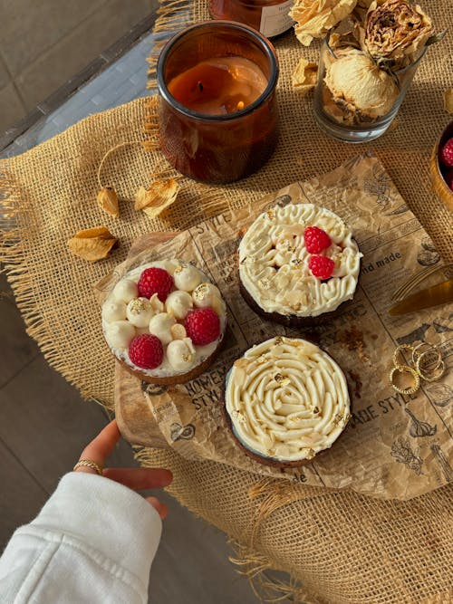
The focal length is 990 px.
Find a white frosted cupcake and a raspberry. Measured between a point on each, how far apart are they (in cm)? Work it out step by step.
White frosted cupcake: at (285, 401), depth ≈ 61.3 cm
Raspberry: at (146, 351), depth ≈ 59.7 cm
Offset in the image plane ≈ 9.1 cm
Depth offset = 61.3 − 59.7 = 1.6 cm
Straight-line distance = √(offset in the image plane² + depth offset²) = √(9.1² + 1.6²) = 9.2 cm
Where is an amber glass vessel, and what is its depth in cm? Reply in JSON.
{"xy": [219, 131], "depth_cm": 63.5}
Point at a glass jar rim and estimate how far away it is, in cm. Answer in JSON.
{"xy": [220, 116], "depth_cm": 62.1}
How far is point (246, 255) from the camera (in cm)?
63.2
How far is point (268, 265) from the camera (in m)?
0.632
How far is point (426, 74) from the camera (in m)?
0.725
